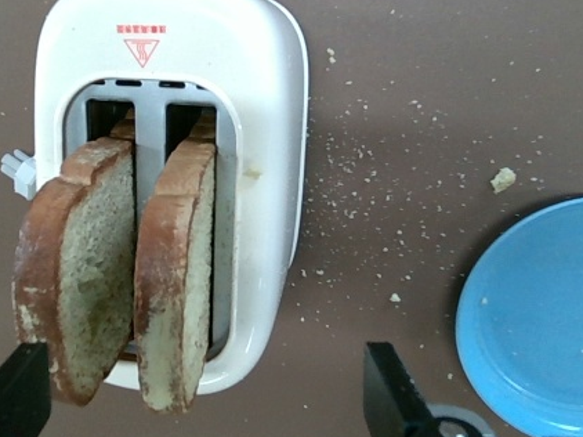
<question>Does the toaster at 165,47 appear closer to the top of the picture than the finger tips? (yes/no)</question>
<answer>yes</answer>
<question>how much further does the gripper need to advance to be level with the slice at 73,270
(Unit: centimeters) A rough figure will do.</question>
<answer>5</answer>
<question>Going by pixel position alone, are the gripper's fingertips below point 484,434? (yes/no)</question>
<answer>no</answer>
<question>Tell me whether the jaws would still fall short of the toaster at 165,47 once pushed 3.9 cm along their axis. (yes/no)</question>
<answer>yes</answer>
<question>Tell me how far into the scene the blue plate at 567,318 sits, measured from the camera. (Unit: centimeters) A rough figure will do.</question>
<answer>40</answer>
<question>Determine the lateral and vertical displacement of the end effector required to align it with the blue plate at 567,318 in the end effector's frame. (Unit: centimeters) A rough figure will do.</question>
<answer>25 right, 8 down</answer>
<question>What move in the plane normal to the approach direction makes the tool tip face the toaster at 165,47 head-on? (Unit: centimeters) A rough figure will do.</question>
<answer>3 left, 10 up</answer>
